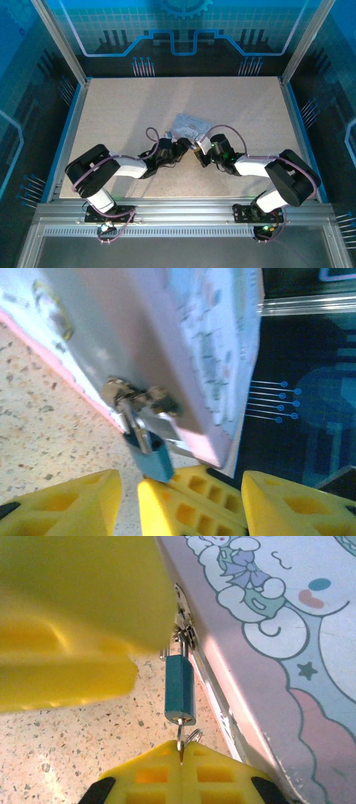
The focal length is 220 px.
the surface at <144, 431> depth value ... 10 cm
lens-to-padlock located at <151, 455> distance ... 10 cm
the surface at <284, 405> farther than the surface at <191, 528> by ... 53 cm
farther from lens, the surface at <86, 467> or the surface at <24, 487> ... the surface at <86, 467>
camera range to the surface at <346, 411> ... 57 cm
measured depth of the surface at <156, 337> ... 6 cm
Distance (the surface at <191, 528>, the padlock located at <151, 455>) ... 5 cm
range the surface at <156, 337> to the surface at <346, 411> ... 69 cm
